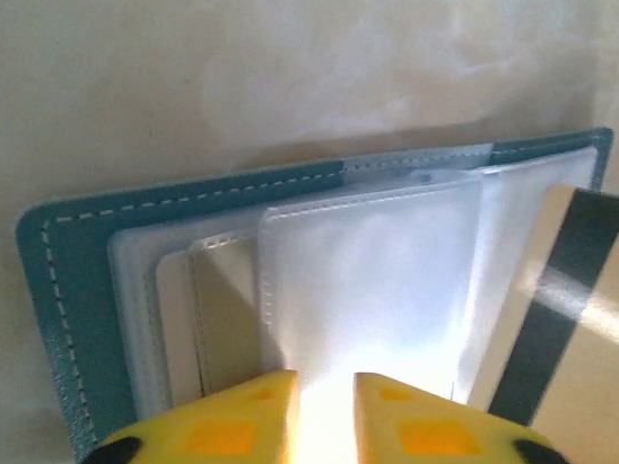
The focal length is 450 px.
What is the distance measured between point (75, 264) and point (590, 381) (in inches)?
4.94

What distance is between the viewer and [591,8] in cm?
12.3

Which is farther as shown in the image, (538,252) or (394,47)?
(538,252)

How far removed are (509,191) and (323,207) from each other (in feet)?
0.18

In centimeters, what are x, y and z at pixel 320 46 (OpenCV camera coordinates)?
(0.2, -3.6, 8.5)

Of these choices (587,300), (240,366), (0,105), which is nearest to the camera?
(0,105)

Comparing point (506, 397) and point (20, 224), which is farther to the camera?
point (506, 397)

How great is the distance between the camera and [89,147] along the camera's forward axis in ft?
0.23

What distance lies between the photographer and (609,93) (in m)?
0.14

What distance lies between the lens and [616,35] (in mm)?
133

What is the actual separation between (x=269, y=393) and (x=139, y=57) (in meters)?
0.06

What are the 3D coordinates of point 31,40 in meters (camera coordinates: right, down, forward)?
(-0.039, -0.027, 0.063)

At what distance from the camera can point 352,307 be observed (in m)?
0.10

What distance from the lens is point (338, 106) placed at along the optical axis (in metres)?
0.09

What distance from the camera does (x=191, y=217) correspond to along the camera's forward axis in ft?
0.25

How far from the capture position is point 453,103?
10.7 cm

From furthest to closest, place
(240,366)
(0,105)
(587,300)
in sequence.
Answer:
(587,300)
(240,366)
(0,105)

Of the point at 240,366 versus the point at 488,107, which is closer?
the point at 240,366

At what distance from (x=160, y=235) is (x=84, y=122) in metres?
0.02

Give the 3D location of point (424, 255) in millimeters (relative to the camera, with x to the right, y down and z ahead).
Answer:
(27, 5, 102)

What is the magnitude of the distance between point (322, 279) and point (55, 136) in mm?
52

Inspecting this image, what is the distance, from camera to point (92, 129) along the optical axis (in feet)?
0.23
